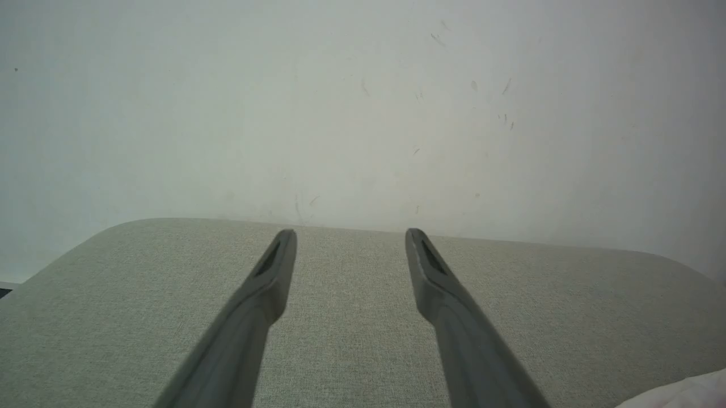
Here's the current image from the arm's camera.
Operator: Is the spot at pixel column 160, row 361 or is the spot at pixel column 421, row 39 the farther one from the camera?
A) the spot at pixel column 421, row 39
B) the spot at pixel column 160, row 361
Robot: A) the spot at pixel column 421, row 39
Operator: Is the spot at pixel column 323, row 341 or is the spot at pixel column 623, row 104 the farther one from the camera?
A) the spot at pixel column 623, row 104
B) the spot at pixel column 323, row 341
Robot: A) the spot at pixel column 623, row 104
Operator: Is the spot at pixel column 569, row 210 or is the spot at pixel column 534, row 88 the farther one from the camera?
A) the spot at pixel column 569, row 210
B) the spot at pixel column 534, row 88
Robot: A) the spot at pixel column 569, row 210
Operator: Quick sanity check: the spot at pixel column 108, row 373 more than 9 cm out from the camera?
A) Yes
B) No
Robot: A) Yes
Operator: Calculate the distance from the spot at pixel column 623, row 104 to the spot at pixel column 108, row 373.
A) 87.8 cm
B) 54.2 cm
C) 33.4 cm
D) 142.4 cm
Robot: A) 87.8 cm
Operator: The spot at pixel column 534, row 88 is how far from the spot at pixel column 421, row 39?
A) 11.8 cm
B) 97.1 cm
C) 23.8 cm
D) 48.1 cm
Robot: C) 23.8 cm
Operator: Now find how far the spot at pixel column 160, row 361 is from the spot at pixel column 569, row 210.
A) 38.8 cm
B) 78.7 cm
C) 159.5 cm
Robot: B) 78.7 cm
